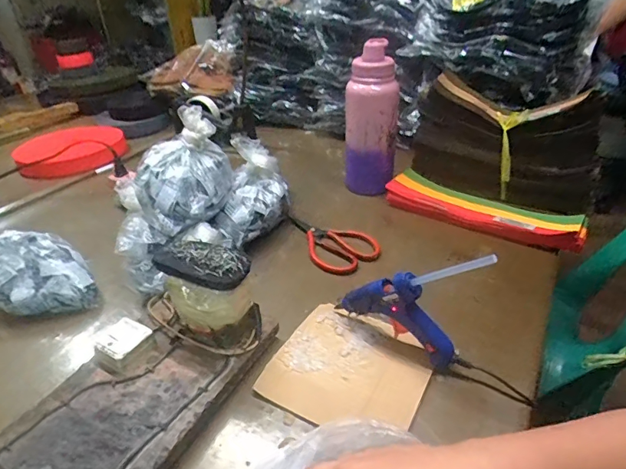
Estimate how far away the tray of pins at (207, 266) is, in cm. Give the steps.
Edge pixels: (152, 251), (248, 274)
Physical size ≈ 10.2 cm
Size in the image = √((248 − 152)² + (274 − 251)²) = 99 px
Focal length ≈ 430 px
Distance from the camera = focal length × physical size ÷ size in the image = 430 × 10.2 ÷ 99 = 44.3 cm
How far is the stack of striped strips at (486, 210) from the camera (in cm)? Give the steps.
Edge pixels: (386, 185), (586, 237)
Physical size ≈ 33.6 cm
Size in the image = √((586 − 386)² + (237 − 185)²) = 207 px
Distance from the camera = focal length × physical size ÷ size in the image = 430 × 33.6 ÷ 207 = 69.8 cm
